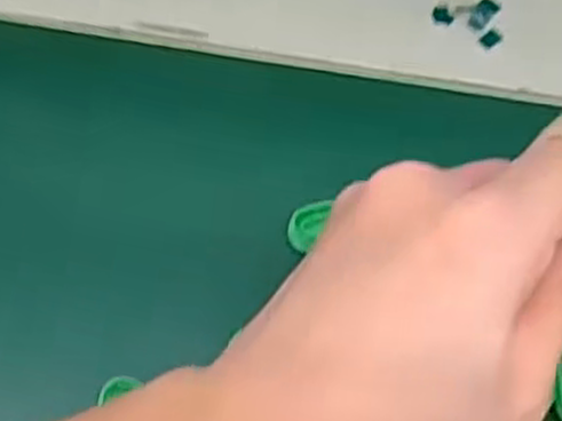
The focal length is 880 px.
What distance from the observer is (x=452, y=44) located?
32.9 centimetres

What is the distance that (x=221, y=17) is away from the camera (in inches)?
13.00

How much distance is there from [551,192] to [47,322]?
0.182m

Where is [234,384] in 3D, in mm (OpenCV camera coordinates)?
(-11, 39, 197)

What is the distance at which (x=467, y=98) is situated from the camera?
324 millimetres

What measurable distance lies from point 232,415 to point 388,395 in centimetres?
3.5

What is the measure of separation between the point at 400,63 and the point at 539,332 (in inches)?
5.80

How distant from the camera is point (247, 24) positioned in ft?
1.084

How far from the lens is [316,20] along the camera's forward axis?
1.092ft

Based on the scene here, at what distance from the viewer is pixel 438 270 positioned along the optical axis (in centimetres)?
18.1

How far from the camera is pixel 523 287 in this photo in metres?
0.186

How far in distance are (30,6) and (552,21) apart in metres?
0.195

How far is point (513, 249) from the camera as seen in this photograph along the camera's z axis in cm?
18.3

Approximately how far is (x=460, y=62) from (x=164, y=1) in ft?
0.369

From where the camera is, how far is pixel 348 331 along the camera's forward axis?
0.609ft

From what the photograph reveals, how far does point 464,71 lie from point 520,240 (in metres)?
0.153

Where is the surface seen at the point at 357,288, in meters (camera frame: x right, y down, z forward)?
(0.016, 0.017, 0.186)

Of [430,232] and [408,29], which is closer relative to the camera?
[430,232]

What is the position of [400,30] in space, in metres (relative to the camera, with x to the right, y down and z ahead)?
(0.044, -0.067, 0.331)

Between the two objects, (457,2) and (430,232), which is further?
(457,2)

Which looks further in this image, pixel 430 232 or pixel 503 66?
pixel 503 66
